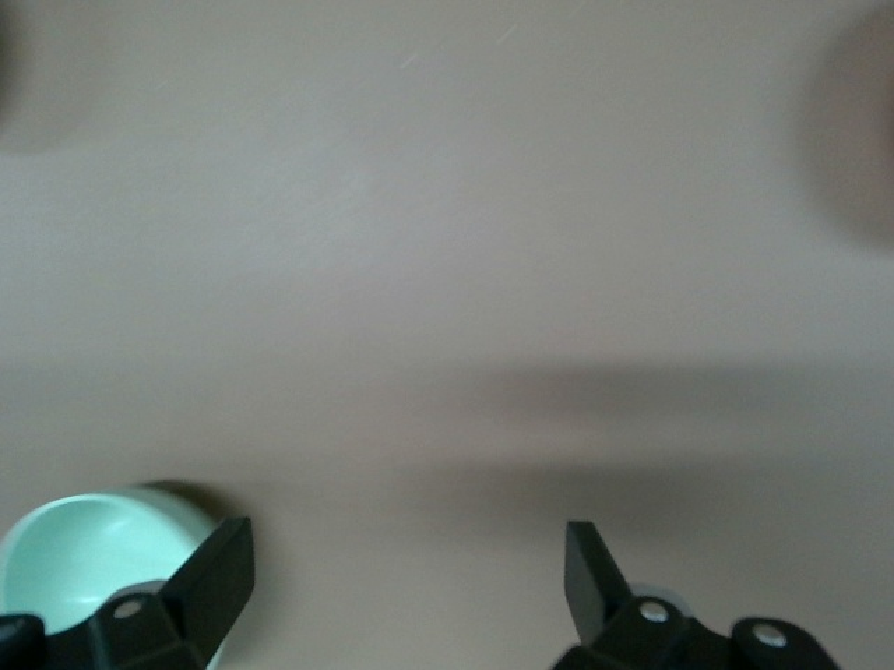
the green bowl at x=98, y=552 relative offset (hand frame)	Left: 20.8 cm; down: 9.4 cm; forward: 16.3 cm.
